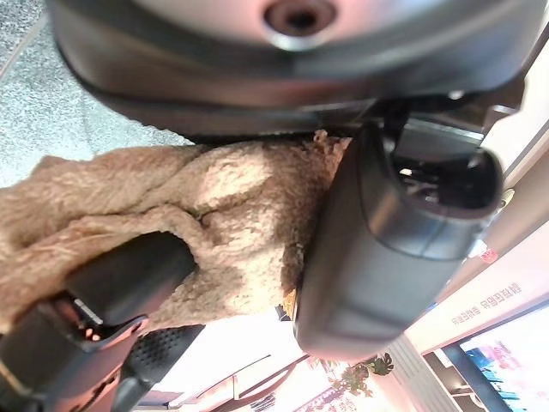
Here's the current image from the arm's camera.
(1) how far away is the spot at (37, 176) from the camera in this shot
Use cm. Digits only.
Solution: 7.7
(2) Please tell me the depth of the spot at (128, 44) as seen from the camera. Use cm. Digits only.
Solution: 4.1
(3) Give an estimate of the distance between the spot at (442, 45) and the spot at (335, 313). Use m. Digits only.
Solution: 0.069
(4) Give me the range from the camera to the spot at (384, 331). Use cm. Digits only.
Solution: 7.8
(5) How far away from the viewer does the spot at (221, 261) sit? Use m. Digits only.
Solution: 0.080
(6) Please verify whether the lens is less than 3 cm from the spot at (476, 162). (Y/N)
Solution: N
